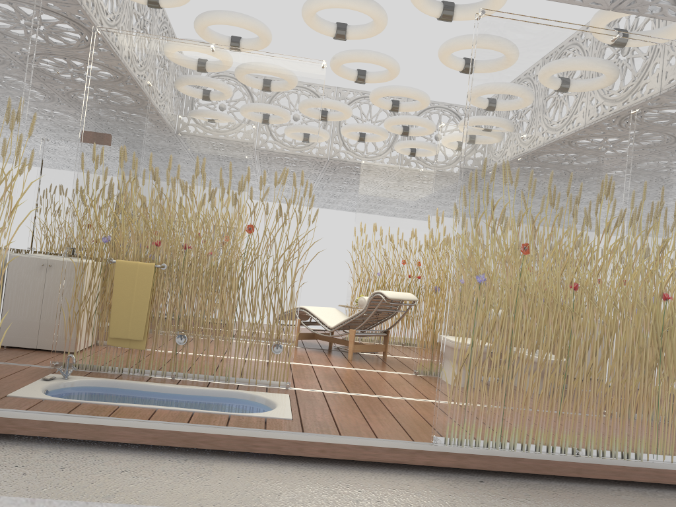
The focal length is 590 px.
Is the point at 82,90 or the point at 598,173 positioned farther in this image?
the point at 82,90

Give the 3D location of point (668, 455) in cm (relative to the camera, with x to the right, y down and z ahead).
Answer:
(201, 123, 357)

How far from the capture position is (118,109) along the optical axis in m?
4.46

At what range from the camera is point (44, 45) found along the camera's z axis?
557 cm

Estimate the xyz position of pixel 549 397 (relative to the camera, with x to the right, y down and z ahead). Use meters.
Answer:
(1.26, 0.86, 3.49)

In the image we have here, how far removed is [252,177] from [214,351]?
137 cm

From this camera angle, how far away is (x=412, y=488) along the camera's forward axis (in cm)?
315

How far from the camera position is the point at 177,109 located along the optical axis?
451 centimetres

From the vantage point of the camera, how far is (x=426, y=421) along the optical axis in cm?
400

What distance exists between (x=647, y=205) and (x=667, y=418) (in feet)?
4.29

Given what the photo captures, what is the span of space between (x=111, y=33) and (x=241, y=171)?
143 cm

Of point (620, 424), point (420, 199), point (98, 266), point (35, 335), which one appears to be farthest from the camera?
point (420, 199)

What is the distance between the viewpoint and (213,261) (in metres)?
4.52

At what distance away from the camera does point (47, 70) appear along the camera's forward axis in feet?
18.4

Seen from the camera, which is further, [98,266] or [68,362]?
[98,266]

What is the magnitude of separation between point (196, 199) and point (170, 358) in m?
1.23

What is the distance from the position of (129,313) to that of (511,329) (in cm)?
272

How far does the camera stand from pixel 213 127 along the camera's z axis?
454cm

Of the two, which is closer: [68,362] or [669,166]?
[669,166]

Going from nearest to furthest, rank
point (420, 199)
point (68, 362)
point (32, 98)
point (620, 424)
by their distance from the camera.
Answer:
1. point (620, 424)
2. point (68, 362)
3. point (32, 98)
4. point (420, 199)

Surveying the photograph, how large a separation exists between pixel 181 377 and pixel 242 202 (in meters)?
1.42

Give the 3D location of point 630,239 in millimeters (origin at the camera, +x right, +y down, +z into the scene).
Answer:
(1782, -83, 3571)

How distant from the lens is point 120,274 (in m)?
4.35
